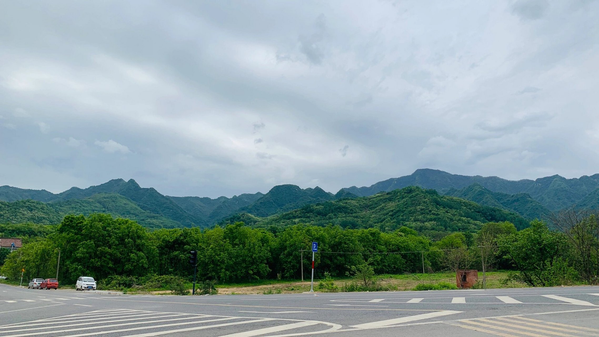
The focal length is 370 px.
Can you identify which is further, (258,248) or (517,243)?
(258,248)

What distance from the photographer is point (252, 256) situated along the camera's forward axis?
68.1 metres

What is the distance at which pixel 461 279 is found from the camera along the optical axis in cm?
3344

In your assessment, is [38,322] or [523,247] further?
[523,247]

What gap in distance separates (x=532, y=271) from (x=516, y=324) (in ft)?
88.6

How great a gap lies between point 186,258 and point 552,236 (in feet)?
178

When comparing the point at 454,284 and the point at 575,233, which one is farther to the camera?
the point at 454,284

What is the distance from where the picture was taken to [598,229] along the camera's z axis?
3106 centimetres

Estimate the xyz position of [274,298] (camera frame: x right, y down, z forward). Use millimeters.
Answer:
(-1315, 6971, 20000)

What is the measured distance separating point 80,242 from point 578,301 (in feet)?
188

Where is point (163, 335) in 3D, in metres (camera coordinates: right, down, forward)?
(-2.96, 3.63, 8.14)

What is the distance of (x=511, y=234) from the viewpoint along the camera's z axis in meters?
35.1

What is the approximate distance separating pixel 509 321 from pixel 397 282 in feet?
165

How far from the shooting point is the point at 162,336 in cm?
794

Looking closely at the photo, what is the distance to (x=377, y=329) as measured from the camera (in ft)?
27.5

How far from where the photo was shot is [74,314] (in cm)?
1413

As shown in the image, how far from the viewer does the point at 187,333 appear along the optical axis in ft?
27.4

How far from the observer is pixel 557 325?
27.0 feet

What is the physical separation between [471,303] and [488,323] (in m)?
4.89

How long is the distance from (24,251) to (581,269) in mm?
83863

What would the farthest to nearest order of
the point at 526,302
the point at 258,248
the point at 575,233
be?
the point at 258,248 → the point at 575,233 → the point at 526,302

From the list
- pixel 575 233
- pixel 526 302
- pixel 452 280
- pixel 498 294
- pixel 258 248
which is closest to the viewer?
pixel 526 302

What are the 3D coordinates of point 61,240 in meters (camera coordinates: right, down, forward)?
(-35.02, 10.59, 55.03)
